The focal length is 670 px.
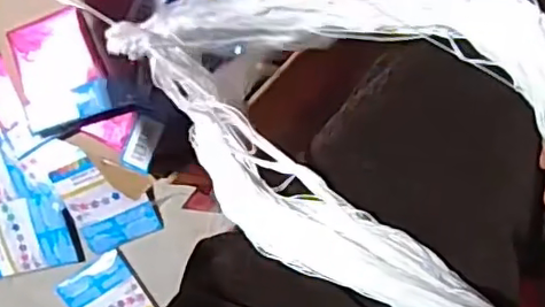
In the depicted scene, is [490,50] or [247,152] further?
[247,152]

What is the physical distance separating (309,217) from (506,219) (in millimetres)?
131

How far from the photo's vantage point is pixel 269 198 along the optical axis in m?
0.441

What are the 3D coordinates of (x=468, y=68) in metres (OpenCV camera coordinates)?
(0.125, -0.054, 0.426)

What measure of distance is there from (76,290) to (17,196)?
0.170 meters

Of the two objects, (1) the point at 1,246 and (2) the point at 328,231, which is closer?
(2) the point at 328,231

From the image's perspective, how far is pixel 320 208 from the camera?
419 mm

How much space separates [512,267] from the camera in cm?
44.1

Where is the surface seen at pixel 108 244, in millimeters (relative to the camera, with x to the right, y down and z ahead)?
(-253, 141, 1036)

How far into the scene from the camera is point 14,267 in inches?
41.50

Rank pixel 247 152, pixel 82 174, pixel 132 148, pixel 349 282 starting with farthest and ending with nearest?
pixel 82 174 → pixel 132 148 → pixel 247 152 → pixel 349 282

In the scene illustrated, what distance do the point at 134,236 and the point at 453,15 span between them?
0.719 m

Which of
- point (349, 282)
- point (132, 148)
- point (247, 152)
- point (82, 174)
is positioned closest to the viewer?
point (349, 282)

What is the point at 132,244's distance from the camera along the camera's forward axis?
3.421 ft

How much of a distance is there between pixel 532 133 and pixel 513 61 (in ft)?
0.156

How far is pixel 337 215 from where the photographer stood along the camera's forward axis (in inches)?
16.27

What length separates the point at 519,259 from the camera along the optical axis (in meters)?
0.450

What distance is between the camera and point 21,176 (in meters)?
1.039

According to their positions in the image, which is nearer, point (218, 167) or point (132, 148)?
point (218, 167)

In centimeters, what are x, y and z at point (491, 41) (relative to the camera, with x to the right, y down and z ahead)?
(13.8, -7.0, 42.3)

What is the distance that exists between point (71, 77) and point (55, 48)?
0.113 feet

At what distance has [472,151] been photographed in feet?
1.381

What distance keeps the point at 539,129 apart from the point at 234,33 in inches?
8.58
